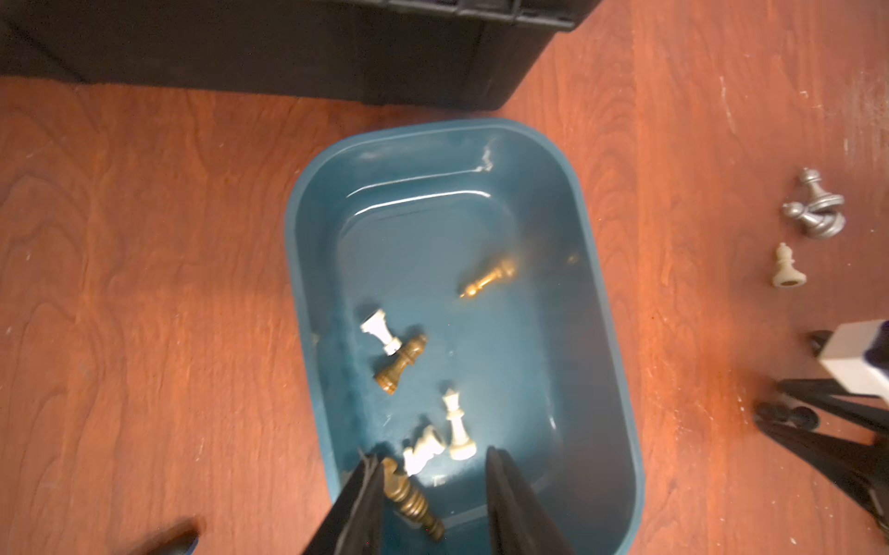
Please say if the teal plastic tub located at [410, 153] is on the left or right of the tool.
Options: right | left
left
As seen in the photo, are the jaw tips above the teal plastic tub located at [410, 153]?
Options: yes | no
no
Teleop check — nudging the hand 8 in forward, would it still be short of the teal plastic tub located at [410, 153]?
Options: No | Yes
No
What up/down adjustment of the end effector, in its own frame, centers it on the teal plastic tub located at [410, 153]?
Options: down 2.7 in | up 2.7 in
up 2.7 in
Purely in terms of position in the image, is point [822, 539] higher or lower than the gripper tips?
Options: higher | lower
lower
